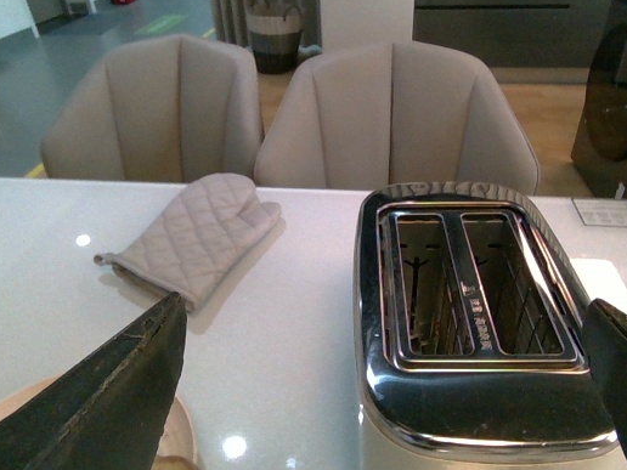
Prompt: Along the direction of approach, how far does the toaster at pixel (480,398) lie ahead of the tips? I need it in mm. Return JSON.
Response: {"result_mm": 95}

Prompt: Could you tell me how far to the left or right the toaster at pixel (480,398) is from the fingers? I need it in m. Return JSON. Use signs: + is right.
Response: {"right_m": 0.065}

